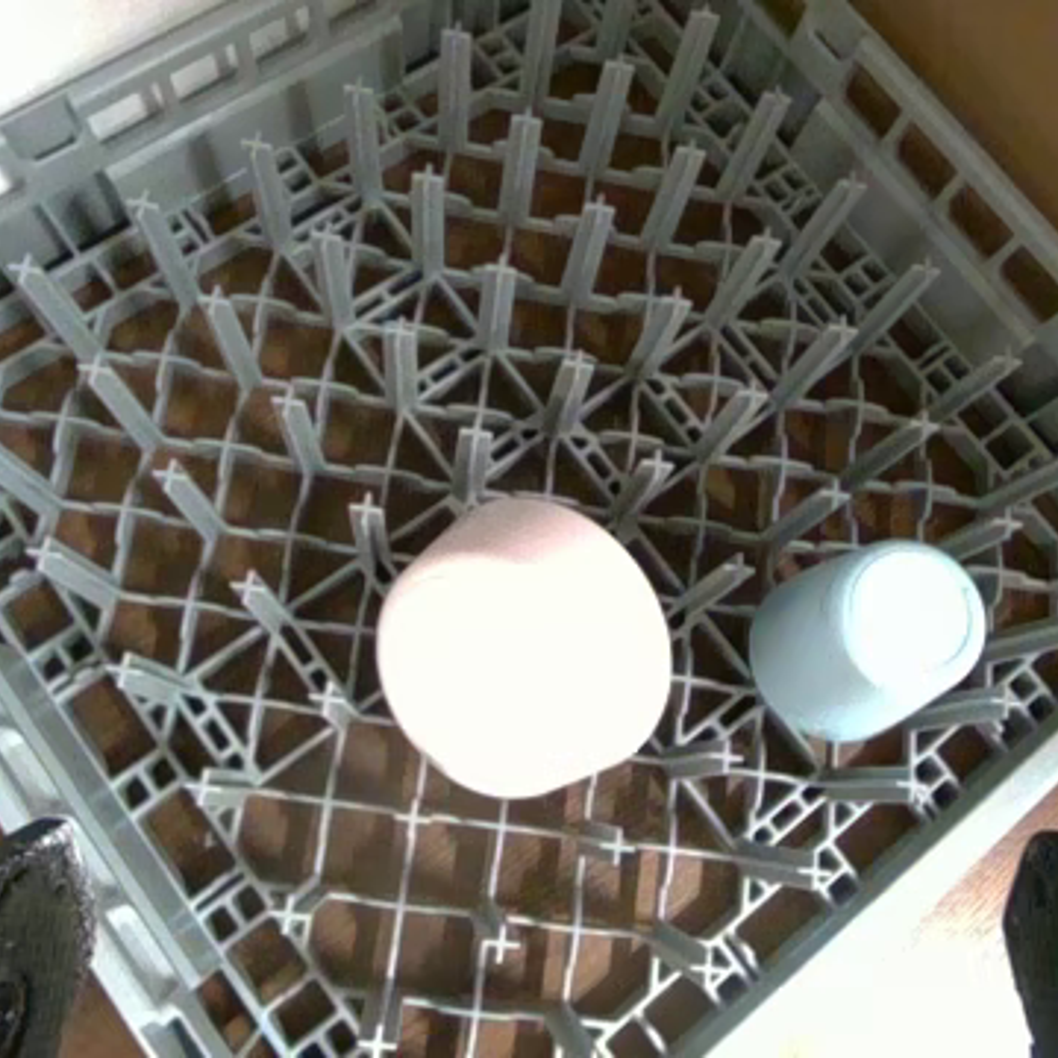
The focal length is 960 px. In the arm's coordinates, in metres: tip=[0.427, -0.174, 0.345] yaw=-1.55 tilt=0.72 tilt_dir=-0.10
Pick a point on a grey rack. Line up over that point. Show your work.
Grey rack: at (398, 260)
Going straight down, the gripper lands at: (453, 820)
Gap right in the picture ≈ -0.039 m
Gap up in the picture ≈ 0.273 m
Picture right, in the arm's axes = (cos(yaw), sin(yaw)) = (cos(-1.55), sin(-1.55)) = (0.021, -1.000)
Picture up, in the arm's axes = (-sin(yaw), cos(yaw)) = (1.000, 0.021)
Move = gap right × picture right + gap up × picture up = -0.039 × (0.021, -1.000) + 0.273 × (1.000, 0.021) = (0.272, 0.045) m
Target = tip + move = (0.427, -0.174) + (0.272, 0.045) = (0.699, -0.129) m
Distance to move = √(0.272² + 0.045²) = 0.276 m
Lined up to begin with (within 0.02 m)? 0.276 ≥ 0.02, so no
